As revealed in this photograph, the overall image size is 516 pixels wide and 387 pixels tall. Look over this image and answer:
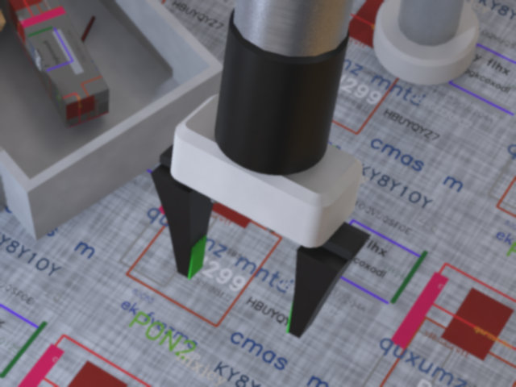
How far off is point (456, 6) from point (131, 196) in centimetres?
32.3

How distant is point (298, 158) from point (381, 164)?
0.572 meters

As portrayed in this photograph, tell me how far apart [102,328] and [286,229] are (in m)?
0.482

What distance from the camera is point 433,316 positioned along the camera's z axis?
1.209 metres

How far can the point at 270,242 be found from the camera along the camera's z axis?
4.076 ft

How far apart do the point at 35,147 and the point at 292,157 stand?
23.67 inches

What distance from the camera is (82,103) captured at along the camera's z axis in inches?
49.66

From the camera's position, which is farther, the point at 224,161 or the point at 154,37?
the point at 154,37

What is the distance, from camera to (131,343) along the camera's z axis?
46.78 inches

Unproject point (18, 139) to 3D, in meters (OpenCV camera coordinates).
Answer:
(-0.207, -0.046, 1.288)

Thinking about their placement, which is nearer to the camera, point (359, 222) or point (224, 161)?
point (224, 161)

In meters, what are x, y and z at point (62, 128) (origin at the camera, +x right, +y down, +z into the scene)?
(-0.170, -0.057, 1.295)

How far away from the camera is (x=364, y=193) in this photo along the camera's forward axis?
127.1cm

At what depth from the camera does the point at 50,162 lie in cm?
127.6

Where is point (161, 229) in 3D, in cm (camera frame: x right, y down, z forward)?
(-8.1, 3.0, 124.6)

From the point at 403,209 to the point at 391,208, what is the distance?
0.010 meters

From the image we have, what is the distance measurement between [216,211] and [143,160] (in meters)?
0.076

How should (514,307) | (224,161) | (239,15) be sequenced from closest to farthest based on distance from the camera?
(239,15)
(224,161)
(514,307)

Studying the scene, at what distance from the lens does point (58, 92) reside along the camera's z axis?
1258 millimetres

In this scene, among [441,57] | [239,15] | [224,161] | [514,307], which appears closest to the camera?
[239,15]

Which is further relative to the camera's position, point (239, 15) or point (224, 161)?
point (224, 161)

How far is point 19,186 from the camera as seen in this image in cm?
118.2

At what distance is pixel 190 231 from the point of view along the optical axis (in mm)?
803
